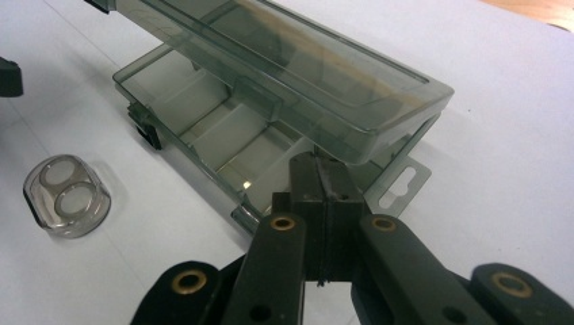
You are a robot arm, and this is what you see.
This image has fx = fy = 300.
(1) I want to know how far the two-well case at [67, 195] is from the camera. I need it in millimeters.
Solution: 196mm
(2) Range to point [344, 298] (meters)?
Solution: 0.168m
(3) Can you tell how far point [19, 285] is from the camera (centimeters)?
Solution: 18.4cm
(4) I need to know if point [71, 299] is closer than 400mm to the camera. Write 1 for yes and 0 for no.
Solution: 1
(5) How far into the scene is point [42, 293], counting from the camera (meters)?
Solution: 0.180m
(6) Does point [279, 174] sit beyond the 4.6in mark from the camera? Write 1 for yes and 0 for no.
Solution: 1
